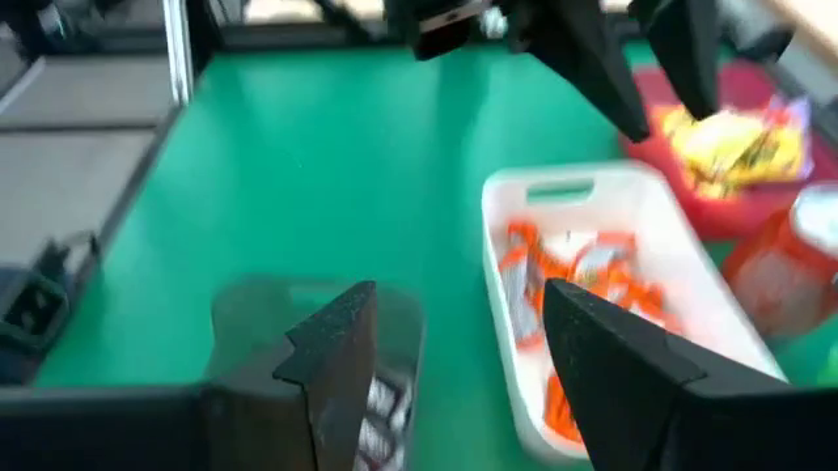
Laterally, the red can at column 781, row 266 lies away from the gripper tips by 20.5 cm to the right.
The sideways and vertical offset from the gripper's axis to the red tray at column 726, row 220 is 23.8 cm to the right and 5.3 cm down.
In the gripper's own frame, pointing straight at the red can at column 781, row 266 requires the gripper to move down.
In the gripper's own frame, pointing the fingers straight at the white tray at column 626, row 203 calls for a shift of 15.9 cm to the right and 4.2 cm down.
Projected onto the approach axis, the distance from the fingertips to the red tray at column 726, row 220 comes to 22.7 cm.
